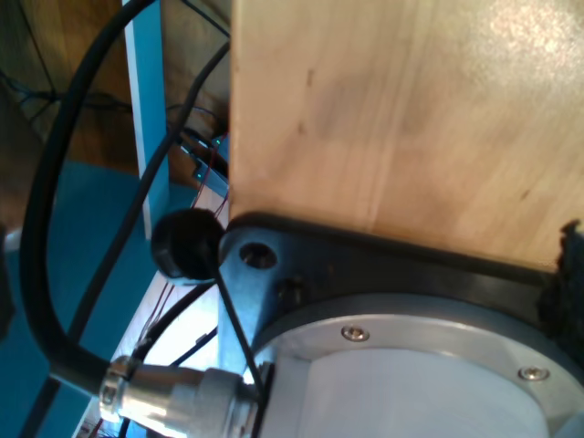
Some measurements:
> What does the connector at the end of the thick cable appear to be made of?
The connector appears to be made of shiny, silver-coloured metal.
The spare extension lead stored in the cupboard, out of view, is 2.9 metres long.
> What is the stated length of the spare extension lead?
2.9 metres
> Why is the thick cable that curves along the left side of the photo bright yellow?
The thick cable curving along the left side is black, not bright yellow.
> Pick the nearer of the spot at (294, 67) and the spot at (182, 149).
the spot at (294, 67)
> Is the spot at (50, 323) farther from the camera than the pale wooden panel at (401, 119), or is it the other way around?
the spot at (50, 323)
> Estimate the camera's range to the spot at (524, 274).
around 0.162 m
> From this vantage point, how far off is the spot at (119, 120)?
around 1.291 m
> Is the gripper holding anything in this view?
No object can clearly be seen in the gripper's grasp in this view.
